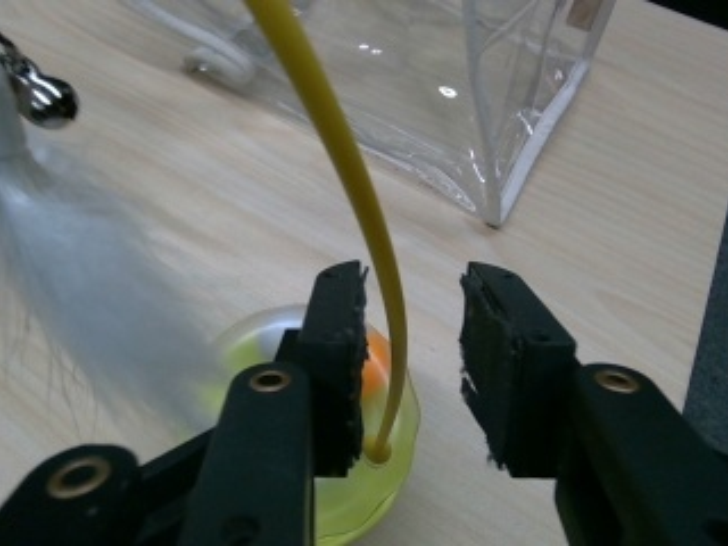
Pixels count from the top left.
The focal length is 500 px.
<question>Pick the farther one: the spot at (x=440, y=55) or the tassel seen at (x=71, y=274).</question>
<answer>spot at (x=440, y=55)</answer>
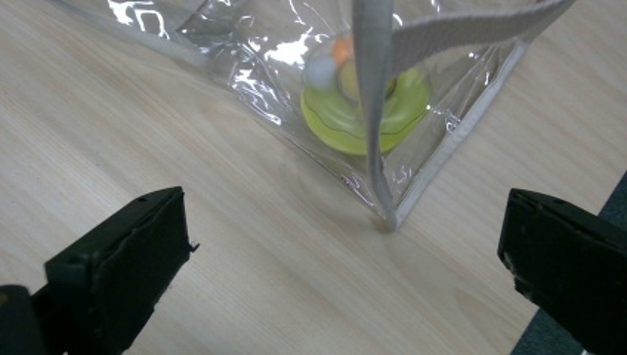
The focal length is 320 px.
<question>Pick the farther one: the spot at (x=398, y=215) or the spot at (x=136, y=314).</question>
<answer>spot at (x=398, y=215)</answer>
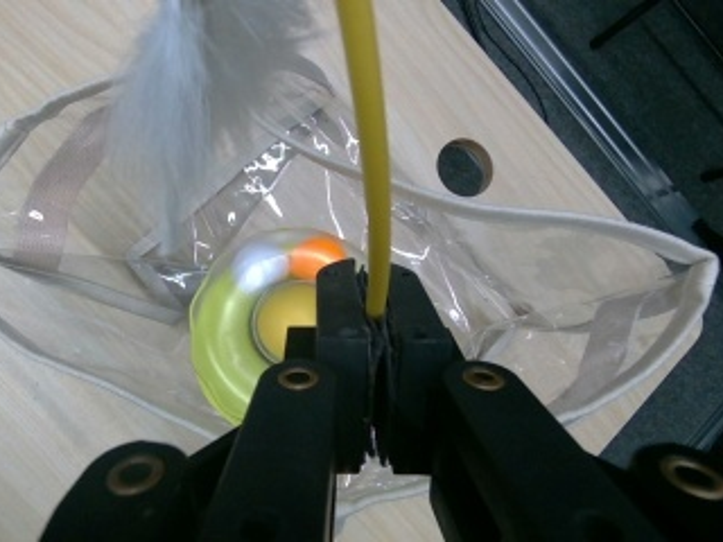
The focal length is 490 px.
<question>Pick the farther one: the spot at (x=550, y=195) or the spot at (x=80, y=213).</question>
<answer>spot at (x=550, y=195)</answer>
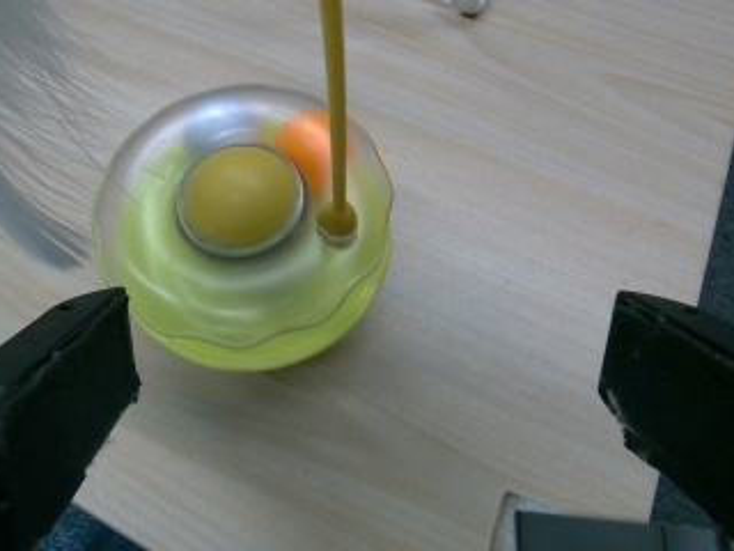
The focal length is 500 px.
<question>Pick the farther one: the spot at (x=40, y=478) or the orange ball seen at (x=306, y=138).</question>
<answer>orange ball seen at (x=306, y=138)</answer>
